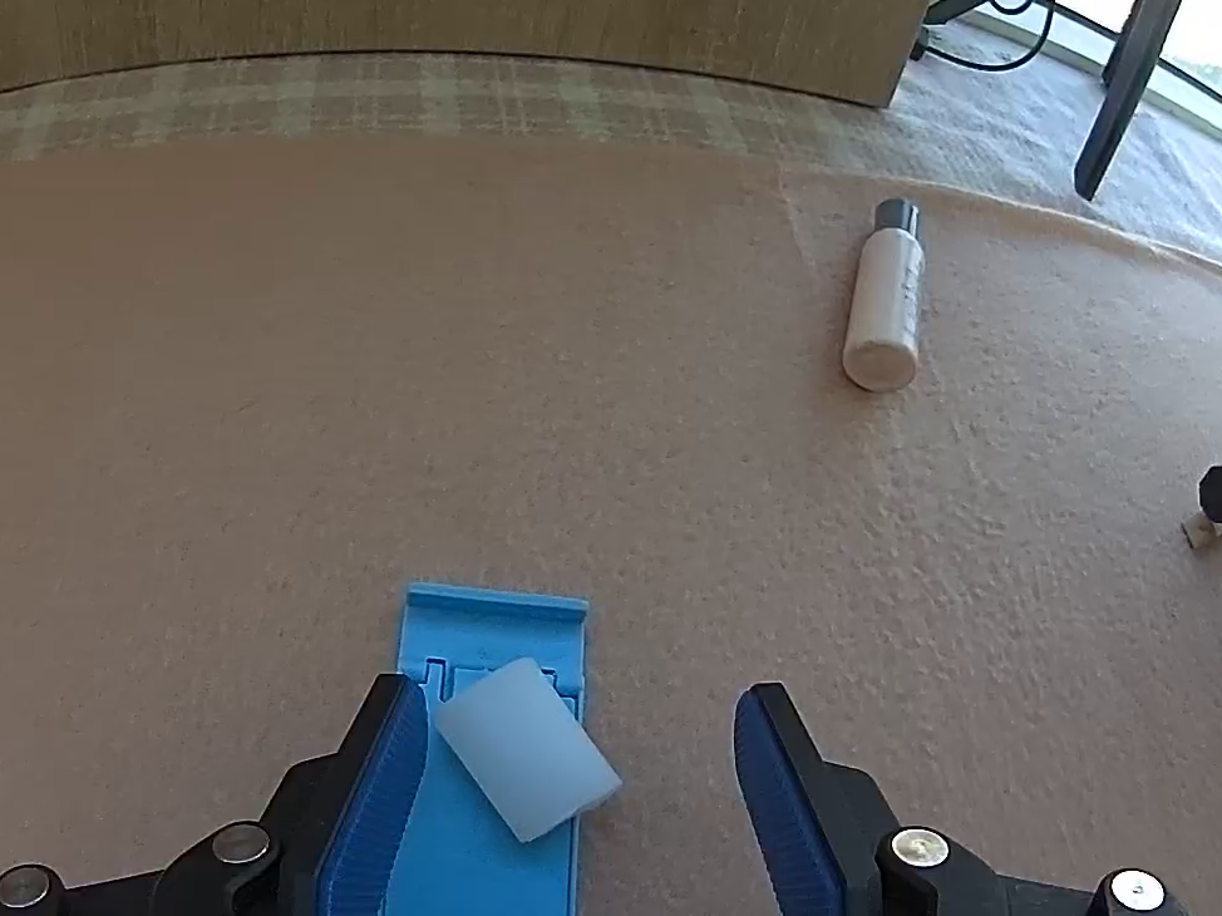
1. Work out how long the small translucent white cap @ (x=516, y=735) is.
1.2 inches.
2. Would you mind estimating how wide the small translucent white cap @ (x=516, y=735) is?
0.9 inches.
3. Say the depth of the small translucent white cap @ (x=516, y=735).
5.5 inches.
